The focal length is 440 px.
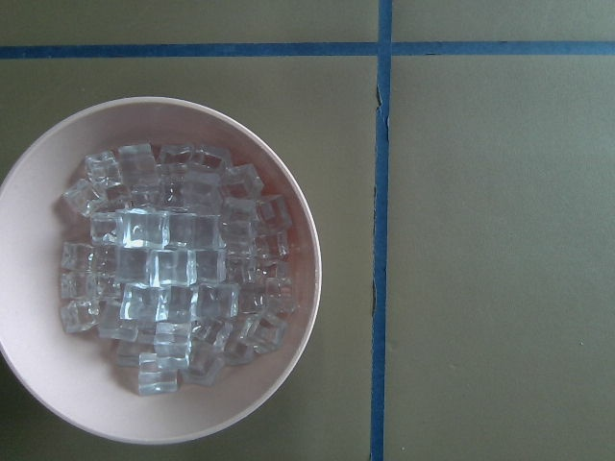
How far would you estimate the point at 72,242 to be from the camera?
0.315m

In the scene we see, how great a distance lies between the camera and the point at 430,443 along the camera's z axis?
346 millimetres

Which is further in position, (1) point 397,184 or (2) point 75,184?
(1) point 397,184

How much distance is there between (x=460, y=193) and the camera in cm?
34.2

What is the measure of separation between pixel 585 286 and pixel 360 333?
175mm

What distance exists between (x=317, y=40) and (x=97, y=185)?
196 millimetres

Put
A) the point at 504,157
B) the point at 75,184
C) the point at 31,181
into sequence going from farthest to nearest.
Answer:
the point at 504,157
the point at 75,184
the point at 31,181

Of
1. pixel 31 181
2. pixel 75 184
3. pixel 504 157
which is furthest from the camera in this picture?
pixel 504 157

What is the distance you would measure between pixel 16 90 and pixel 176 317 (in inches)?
9.33

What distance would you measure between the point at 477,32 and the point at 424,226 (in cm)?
15.4

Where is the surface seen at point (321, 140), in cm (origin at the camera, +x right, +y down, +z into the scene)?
(1.0, -6.9, 34.8)

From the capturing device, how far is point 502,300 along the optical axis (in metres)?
0.342

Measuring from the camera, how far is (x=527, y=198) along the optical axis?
33.9 centimetres

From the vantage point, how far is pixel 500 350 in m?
0.342

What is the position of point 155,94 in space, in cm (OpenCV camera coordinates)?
(-12.3, -10.8, 35.6)

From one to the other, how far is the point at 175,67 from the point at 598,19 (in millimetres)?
327

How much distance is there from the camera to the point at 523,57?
13.28 inches

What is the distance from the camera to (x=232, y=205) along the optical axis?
0.979 feet

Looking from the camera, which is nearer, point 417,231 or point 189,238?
point 189,238

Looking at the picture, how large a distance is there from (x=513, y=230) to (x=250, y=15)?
0.868 feet

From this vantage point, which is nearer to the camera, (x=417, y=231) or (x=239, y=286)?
(x=239, y=286)

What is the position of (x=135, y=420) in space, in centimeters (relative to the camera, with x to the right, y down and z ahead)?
(-10.9, 12.0, 27.8)

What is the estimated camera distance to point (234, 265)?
305 millimetres
